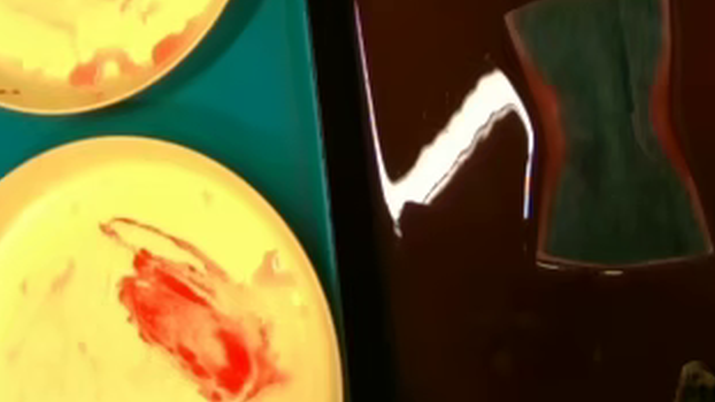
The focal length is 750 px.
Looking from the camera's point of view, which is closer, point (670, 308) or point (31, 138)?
point (670, 308)

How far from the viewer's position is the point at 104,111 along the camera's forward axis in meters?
0.310

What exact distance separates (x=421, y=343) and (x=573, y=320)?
0.055m

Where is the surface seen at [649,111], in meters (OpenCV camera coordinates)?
(0.100, -0.031, 0.262)

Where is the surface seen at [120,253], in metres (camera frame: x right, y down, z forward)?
(-0.098, 0.021, 0.305)

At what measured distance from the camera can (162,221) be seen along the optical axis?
0.985 feet

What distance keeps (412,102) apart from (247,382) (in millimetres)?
124

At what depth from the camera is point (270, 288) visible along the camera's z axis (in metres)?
0.289

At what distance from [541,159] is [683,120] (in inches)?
1.93

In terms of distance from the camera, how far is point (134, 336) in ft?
0.993

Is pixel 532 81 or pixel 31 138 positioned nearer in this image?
pixel 532 81

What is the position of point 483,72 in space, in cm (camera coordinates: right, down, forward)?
(4.6, -4.8, 27.5)

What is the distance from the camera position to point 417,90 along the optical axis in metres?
0.280

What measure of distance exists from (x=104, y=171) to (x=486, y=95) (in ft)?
0.508

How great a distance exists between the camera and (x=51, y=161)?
29.6 centimetres

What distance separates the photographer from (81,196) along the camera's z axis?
306 mm

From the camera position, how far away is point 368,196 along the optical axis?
0.284 m

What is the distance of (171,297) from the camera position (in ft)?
0.981

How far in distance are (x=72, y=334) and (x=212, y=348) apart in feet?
0.209

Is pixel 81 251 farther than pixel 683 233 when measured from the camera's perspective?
Yes

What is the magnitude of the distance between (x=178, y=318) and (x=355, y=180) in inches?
3.57
